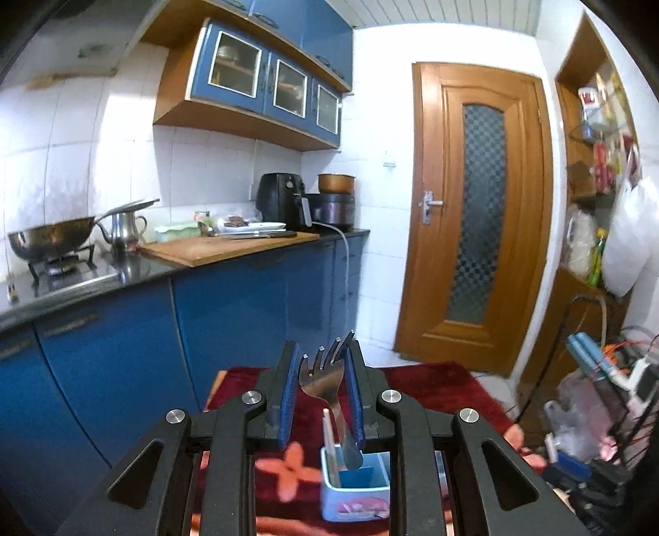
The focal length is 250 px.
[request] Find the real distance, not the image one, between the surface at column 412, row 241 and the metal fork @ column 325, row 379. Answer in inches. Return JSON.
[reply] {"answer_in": 54.9}
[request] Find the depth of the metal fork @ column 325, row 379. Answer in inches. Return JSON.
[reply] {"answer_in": 4.5}
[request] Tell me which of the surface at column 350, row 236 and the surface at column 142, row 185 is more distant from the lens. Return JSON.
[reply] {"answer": "surface at column 350, row 236"}
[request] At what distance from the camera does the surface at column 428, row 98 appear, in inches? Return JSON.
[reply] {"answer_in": 42.4}
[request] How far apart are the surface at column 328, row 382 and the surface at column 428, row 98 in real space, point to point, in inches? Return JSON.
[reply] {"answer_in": 61.8}
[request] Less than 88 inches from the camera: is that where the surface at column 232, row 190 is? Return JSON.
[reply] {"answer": true}
